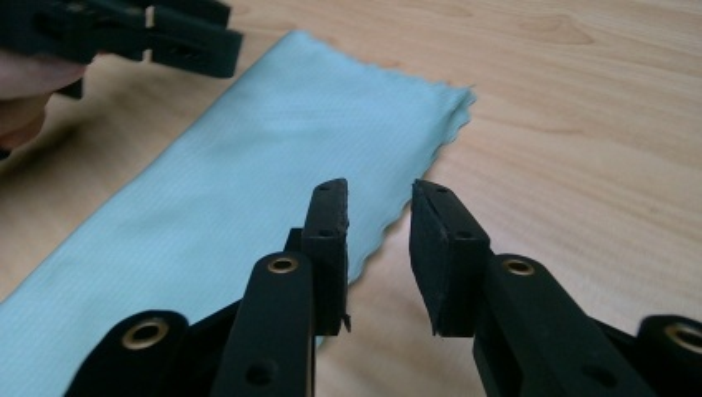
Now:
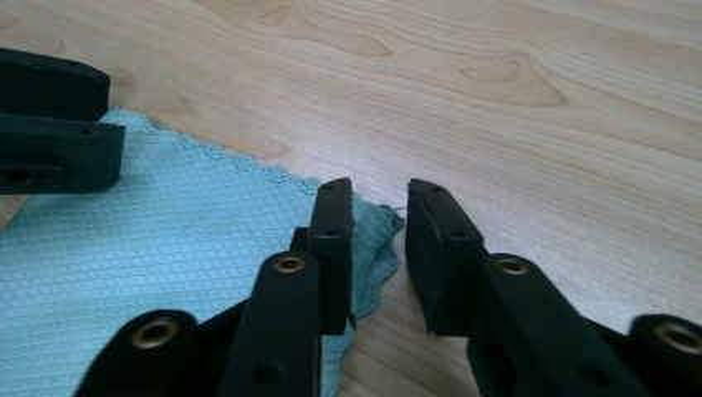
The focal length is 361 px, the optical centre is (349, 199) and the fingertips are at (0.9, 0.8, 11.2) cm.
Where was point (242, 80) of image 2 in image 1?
[369, 27]
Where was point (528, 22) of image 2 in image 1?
out of view
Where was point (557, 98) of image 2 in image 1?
[586, 39]
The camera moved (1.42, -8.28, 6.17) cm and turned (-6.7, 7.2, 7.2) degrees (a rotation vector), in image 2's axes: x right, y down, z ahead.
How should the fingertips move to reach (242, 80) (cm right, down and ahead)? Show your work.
Same point in image 1: (369, 27)
Lens distortion: small
With the camera's turn undone = (369, 27) rotated by (6.7, -7.2, -7.2) degrees = (297, -27)
Shift in y = -27 − 80 = -107 px
Pixels from centre = -27 − 199 = -226 px
Depth = (focal length × move down − pixels from centre × move ahead) / shift = (361 × (-8.28) − (-226) × 6.17) / (-107) = (-2989.08 − (-1394.42)) / (-107) = -1594.66 / (-107) = 14.9 cm
Right of the camera = (x − centre x) × depth / focal length = (242 − 349) × 14.9 / 361 = -4.4 cm
Down from the camera = (y − centre y) × depth / focal length = (80 − 199) × 14.9 / 361 = -4.9 cm
From the fingertips = (right, down, depth) − fingertips = (-4.4, -4.9, 14.9) − (0.9, 0.8, 11.2) = (-5.3, -5.7, 3.7) cm
Between the fingers? no
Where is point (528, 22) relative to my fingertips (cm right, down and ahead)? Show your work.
Same point in image 1: out of view, so can't triangulate
Estimated depth ≈ 14.1 cm
Right of the camera = (x − centre x) × depth / focal length = (528 − 349) × 14.1 / 361 = 7.0 cm
Down from the camera = (y − centre y) × depth / focal length = (22 − 199) × 14.1 / 361 = -6.9 cm
From the fingertips = (right, down, depth) − fingertips = (7.0, -6.9, 14.1) − (0.9, 0.8, 11.2) = (6.1, -7.7, 2.9) cm
Between the fingers? no
